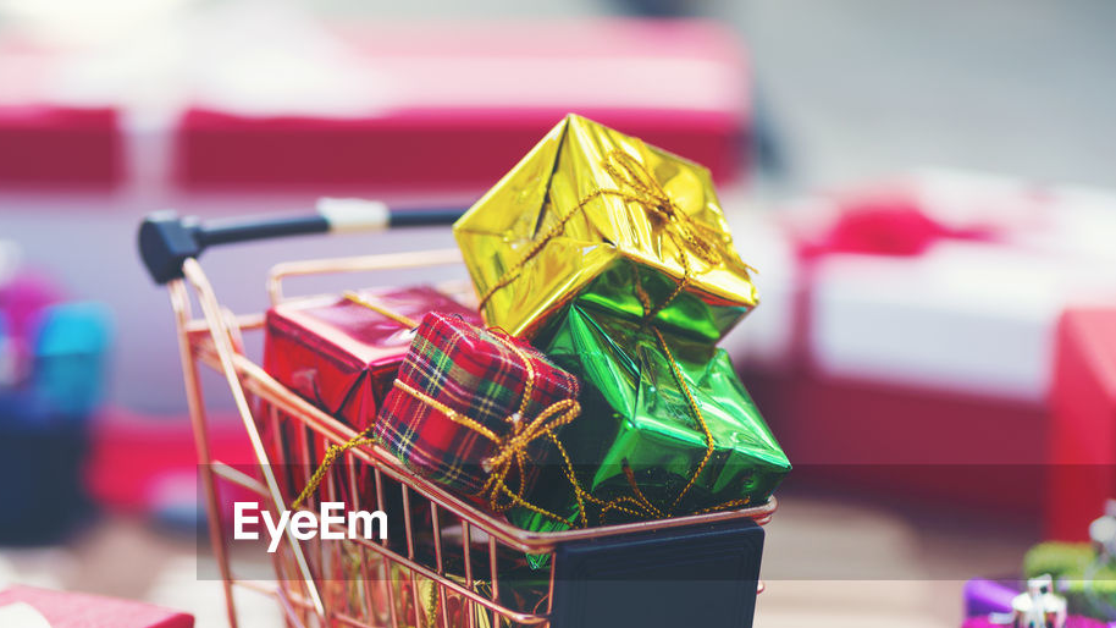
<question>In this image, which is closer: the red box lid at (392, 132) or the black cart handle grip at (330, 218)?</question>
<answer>the black cart handle grip</answer>
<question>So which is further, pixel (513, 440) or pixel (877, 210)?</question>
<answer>pixel (877, 210)</answer>
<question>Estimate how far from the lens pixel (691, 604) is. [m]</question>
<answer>approx. 0.389 m</answer>
